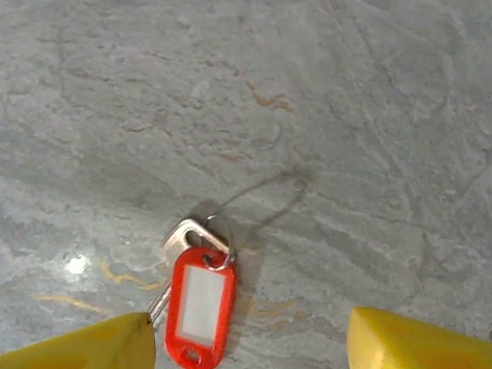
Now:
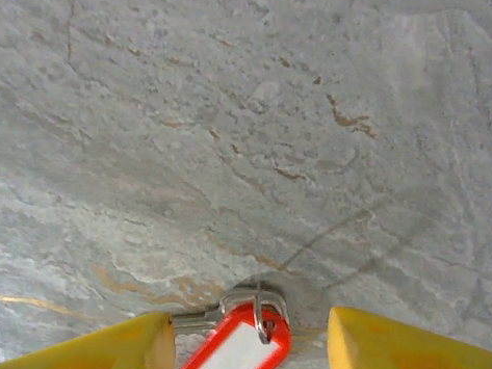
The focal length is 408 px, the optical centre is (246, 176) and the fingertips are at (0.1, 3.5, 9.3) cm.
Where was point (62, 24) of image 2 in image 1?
[56, 69]
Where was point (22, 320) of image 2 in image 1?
[53, 316]
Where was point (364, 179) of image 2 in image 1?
[292, 150]
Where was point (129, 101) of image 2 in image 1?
[106, 117]
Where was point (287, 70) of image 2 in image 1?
[212, 69]
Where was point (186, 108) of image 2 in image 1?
[145, 115]
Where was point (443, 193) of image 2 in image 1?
[365, 152]
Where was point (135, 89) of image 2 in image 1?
[109, 107]
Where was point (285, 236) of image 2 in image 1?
[238, 213]
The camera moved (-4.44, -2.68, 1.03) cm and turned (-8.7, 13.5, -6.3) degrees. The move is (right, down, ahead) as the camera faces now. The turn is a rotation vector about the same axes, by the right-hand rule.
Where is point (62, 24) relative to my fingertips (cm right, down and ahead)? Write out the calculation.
Same point in image 1: (56, 69)
Lens distortion: small
Corrected for the turn = (56, 69) rotated by (8.7, -13.5, 6.3) degrees = (-75, -56)
Parallax in x = -75 − 62 = -137 px
Pixels from centre = -75 − 246 = -321 px
Depth = (focal length × move right − pixels from centre × move ahead) / parallax = (408 × (-4.44) − (-321) × 1.03) / (-137) = (-1811.52 − (-330.63)) / (-137) = -1480.89 / (-137) = 10.8 cm
Right of the camera = (x − centre x) × depth / focal length = (62 − 246) × 10.8 / 408 = -4.9 cm
Down from the camera = (y − centre y) × depth / focal length = (24 − 176) × 10.8 / 408 = -4.0 cm
Offset = (right, down, depth) − fingertips = (-4.9, -4.0, 10.8) − (0.1, 3.5, 9.3) = (-5.0, -7.5, 1.5) cm
Between the fingers? no
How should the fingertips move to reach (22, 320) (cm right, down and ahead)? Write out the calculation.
Same point in image 1: (53, 316)
Lens distortion: small
Corrected for the turn = (53, 316) rotated by (8.7, -13.5, 6.3) degrees = (-84, 236)
Parallax in x = -84 − 22 = -106 px
Pixels from centre = -84 − 246 = -330 px
Depth = (focal length × move right − pixels from centre × move ahead) / parallax = (408 × (-4.44) − (-330) × 1.03) / (-106) = (-1811.52 − (-339.9)) / (-106) = -1471.62 / (-106) = 13.9 cm
Right of the camera ≈ -7.8 cm
Down from the camera ≈ 5.0 cm
Offset = (right, down, depth) − fingertips = (-7.8, 5.0, 13.9) − (0.1, 3.5, 9.3) = (-7.9, 1.5, 4.6) cm
Between the fingers? no
